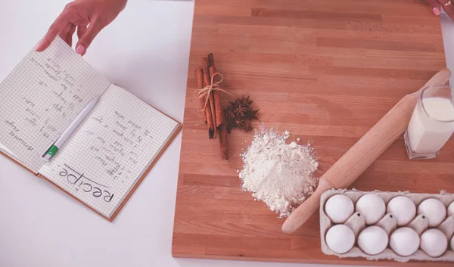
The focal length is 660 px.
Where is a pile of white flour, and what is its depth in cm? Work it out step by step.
Position in the image: (278, 171)
Opposite edges: (256, 132), (298, 204)
Size in the image = √((298 - 256)² + (204 - 132)²) = 83 px
Real size ≈ 13.6 cm
Distance from the camera = focal length · real size / size in the image = 660 · 13.6 / 83 = 108.1 cm
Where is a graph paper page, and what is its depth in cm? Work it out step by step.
Position in the image: (110, 150)
Opposite edges: (69, 192), (151, 107)
Size in the image = √((151 - 69)² + (192 - 107)²) = 118 px
Real size ≈ 20.0 cm
Distance from the camera = focal length · real size / size in the image = 660 · 20.0 / 118 = 111.9 cm
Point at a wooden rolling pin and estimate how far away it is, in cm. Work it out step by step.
Position in the image: (362, 152)
Opposite edges: (282, 231), (447, 69)
Size in the image = √((447 - 282)² + (231 - 69)²) = 231 px
Real size ≈ 37.1 cm
Distance from the camera = focal length · real size / size in the image = 660 · 37.1 / 231 = 106.0 cm
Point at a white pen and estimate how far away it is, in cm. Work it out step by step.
Position in the image: (69, 129)
Opposite edges: (45, 159), (98, 95)
Size in the image = √((98 - 45)² + (159 - 95)²) = 83 px
Real size ≈ 14.1 cm
Distance from the camera = focal length · real size / size in the image = 660 · 14.1 / 83 = 112.1 cm
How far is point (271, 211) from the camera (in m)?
1.067
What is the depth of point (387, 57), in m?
1.172
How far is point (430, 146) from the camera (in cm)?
106.3
